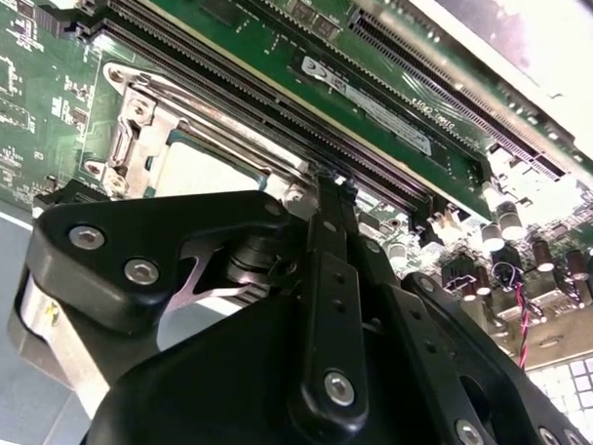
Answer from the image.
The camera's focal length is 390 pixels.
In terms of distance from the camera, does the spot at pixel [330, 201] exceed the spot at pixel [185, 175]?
no
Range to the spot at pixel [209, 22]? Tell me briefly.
95 mm.
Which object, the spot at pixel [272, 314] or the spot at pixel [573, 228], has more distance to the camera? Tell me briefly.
The spot at pixel [573, 228], I'd say.
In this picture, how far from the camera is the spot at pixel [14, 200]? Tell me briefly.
Roughly 209 mm.
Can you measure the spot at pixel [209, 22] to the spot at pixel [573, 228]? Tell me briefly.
About 156 mm, straight-line.
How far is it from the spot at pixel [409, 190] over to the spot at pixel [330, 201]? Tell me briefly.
Estimated: 37 mm.
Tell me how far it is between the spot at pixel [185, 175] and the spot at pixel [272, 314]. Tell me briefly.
Roughly 98 mm in a straight line.
